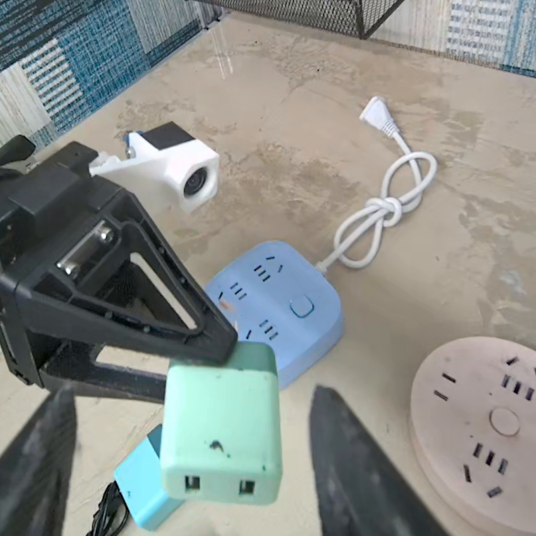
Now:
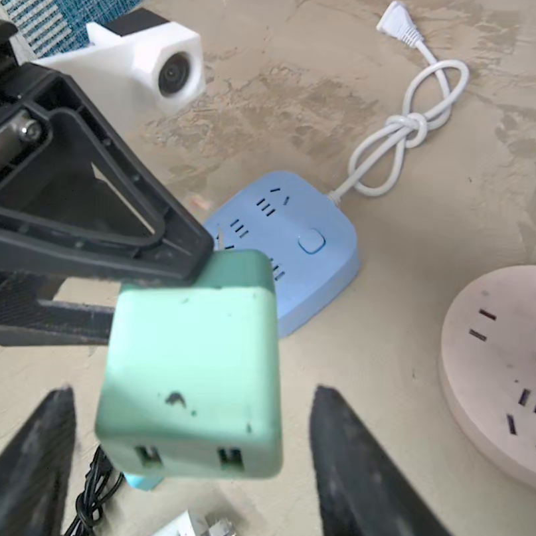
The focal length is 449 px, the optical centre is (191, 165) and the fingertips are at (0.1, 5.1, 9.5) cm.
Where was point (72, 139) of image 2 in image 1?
[133, 242]
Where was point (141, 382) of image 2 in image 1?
[191, 432]
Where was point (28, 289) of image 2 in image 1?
[84, 351]
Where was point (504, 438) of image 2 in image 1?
[461, 485]
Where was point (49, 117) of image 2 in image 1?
[121, 227]
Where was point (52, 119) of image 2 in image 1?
[123, 228]
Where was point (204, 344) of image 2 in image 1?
[233, 408]
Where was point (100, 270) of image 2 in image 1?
[160, 350]
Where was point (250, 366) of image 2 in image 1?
[264, 425]
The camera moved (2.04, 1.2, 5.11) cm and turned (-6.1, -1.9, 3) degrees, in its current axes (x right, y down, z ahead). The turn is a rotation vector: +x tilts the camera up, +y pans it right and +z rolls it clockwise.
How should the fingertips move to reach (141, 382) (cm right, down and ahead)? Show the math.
In image 1: (191, 432)
Lens distortion: small
Without the rotation = (191, 432) rotated by (6.1, 1.9, -3) degrees = (218, 370)
Shift in x = 218 - 141 = 77 px
Pixels from centre = 218 - 191 = 27 px
Depth = (focal length × move right - pixels from centre × move ahead) / shift = (449 × 2.04 - 27 × 5.11) / 77 = (915.96 - 137.97) / 77 = 777.99 / 77 = 10.1 cm
Right of the camera ≈ -1.1 cm
Down from the camera ≈ 4.6 cm
Offset = (right, down, depth) - fingertips = (-1.1, 4.6, 10.1) - (0.1, 5.1, 9.5) = (-1.2, -0.5, 0.6) cm
Between the fingers? maybe
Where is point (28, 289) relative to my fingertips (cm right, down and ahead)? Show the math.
In image 1: (84, 351)
Lens distortion: small
Without the rotation = (84, 351) rotated by (6.1, 1.9, -3) degrees = (112, 301)
Shift in x = 112 - 28 = 84 px
Pixels from centre = 112 - 191 = -79 px
Depth = (focal length × move right - pixels from centre × move ahead) / shift = (449 × 2.04 - (-79) × 5.11) / 84 = (915.96 - (-403.69)) / 84 = 1319.65 / 84 = 15.7 cm
Right of the camera ≈ -5.7 cm
Down from the camera ≈ 4.0 cm
Offset = (right, down, depth) - fingertips = (-5.7, 4.0, 15.7) - (0.1, 5.1, 9.5) = (-5.8, -1.1, 6.2) cm
Between the fingers? no
